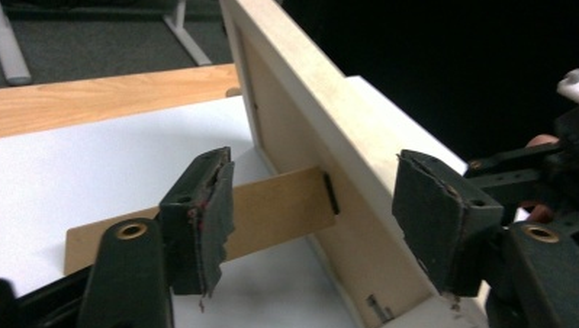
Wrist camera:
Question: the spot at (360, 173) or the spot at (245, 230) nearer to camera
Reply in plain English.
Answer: The spot at (360, 173) is closest.

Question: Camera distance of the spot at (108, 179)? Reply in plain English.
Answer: Close to 28.5 centimetres.

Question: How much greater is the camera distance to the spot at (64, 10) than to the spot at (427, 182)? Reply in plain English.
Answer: The spot at (64, 10) is farther by 140.2 centimetres.

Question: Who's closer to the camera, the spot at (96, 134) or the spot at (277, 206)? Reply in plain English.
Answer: The spot at (277, 206), it seems.

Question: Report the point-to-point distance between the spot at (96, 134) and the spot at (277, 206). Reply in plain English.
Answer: Approximately 23.2 centimetres.

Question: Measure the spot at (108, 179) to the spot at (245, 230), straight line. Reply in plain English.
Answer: Approximately 16.9 centimetres.

